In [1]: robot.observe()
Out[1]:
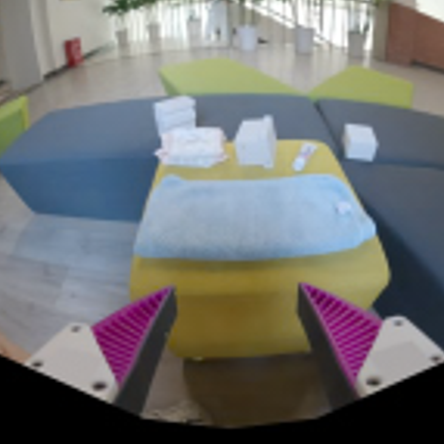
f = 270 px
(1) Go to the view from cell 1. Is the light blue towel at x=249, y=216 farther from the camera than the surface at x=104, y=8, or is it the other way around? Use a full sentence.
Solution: Of the light blue towel at x=249, y=216 and the surface at x=104, y=8, the one sitting further away is the surface at x=104, y=8.
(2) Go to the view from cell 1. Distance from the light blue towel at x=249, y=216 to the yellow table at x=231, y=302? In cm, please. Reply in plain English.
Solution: Straight-line distance, the yellow table at x=231, y=302 to the light blue towel at x=249, y=216: 14 centimeters.
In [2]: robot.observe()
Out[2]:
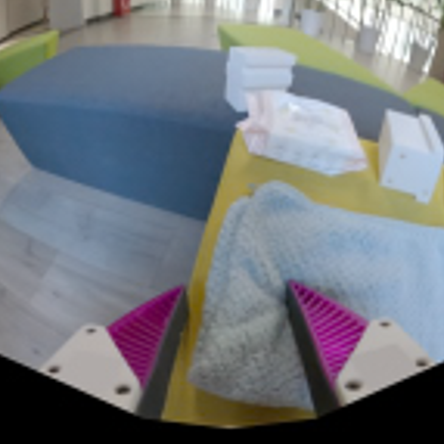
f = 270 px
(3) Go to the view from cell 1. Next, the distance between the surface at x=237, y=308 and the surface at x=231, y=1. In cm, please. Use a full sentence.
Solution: The direct distance between the surface at x=237, y=308 and the surface at x=231, y=1 works out to 436 centimeters.
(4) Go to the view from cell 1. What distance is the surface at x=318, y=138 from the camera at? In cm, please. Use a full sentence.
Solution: The surface at x=318, y=138 appears at a camera distance of 75 centimeters.
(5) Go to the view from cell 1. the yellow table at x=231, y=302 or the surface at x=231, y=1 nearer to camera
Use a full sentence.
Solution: For the yellow table at x=231, y=302 versus the surface at x=231, y=1, closer to the camera is the yellow table at x=231, y=302.
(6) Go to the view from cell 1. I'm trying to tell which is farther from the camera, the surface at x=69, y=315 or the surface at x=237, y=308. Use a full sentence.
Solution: Of the surface at x=69, y=315 and the surface at x=237, y=308, the one sitting further away is the surface at x=69, y=315.
